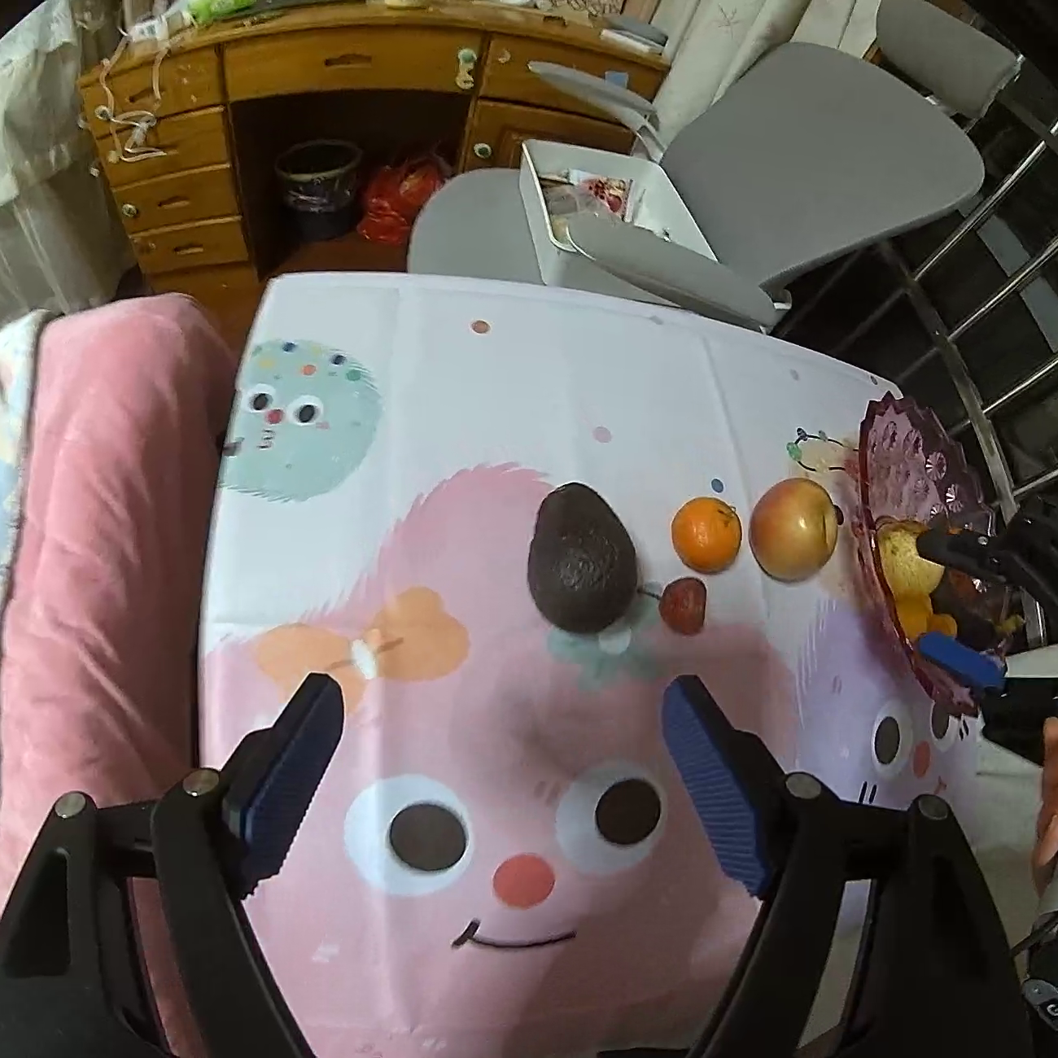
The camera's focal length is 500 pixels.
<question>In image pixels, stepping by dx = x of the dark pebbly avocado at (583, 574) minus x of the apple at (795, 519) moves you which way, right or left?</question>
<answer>left</answer>
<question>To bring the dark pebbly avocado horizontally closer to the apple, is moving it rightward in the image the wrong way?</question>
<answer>no</answer>
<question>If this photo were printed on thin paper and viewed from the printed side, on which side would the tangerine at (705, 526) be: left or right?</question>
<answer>right</answer>
